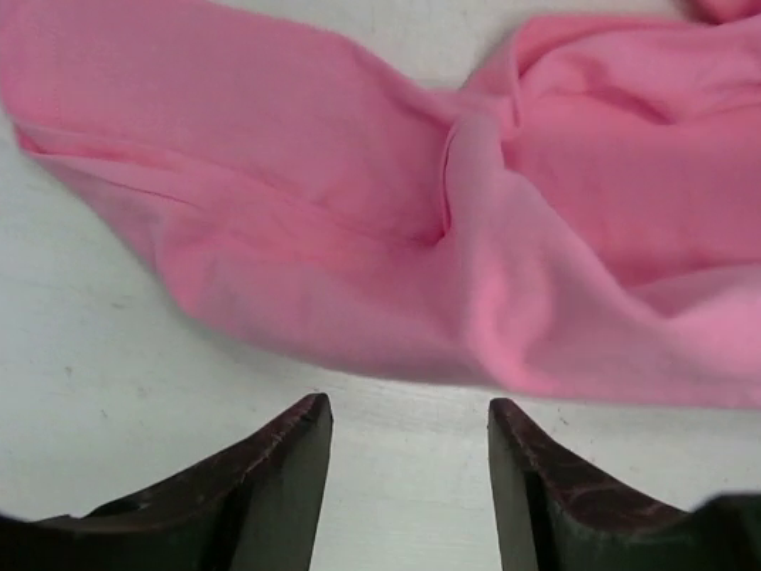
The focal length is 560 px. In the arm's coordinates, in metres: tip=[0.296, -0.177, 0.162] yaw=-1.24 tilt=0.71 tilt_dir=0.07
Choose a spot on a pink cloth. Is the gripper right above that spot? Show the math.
Pink cloth: pixel (642, 213)
Where the gripper would land: (364, 333)
Offset right in the image ≈ 0.154 m
Offset up in the image ≈ 0.056 m
Image right, in the arm's axes = (cos(yaw), sin(yaw)) = (cos(-1.24), sin(-1.24)) = (0.325, -0.946)
Image up, in the arm's axes = (-sin(yaw), cos(yaw)) = (0.946, 0.325)
Move = offset right * image right + offset up * image up = 0.154 * (0.325, -0.946) + 0.056 * (0.946, 0.325) = (0.103, -0.127) m
New position = tip + move = (0.296, -0.177) + (0.103, -0.127) = (0.399, -0.304) m
Length of the move = sqrt(0.103^2 + (-0.127)^2) = 0.164 m
Lined up (within 0.02 m)? 0.164 >= 0.02, so no
